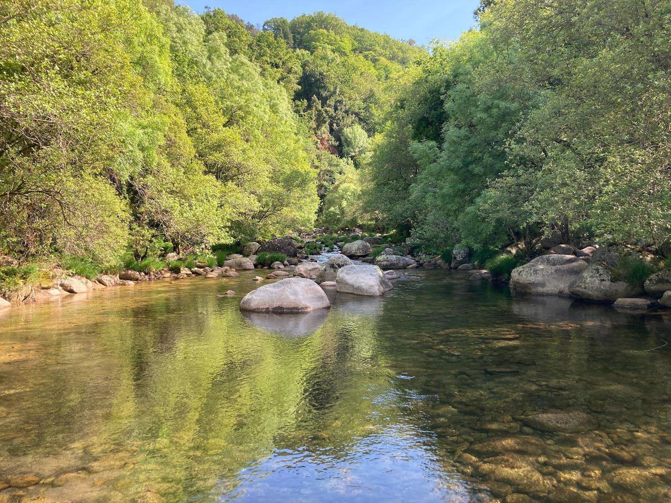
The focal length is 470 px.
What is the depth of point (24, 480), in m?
5.227
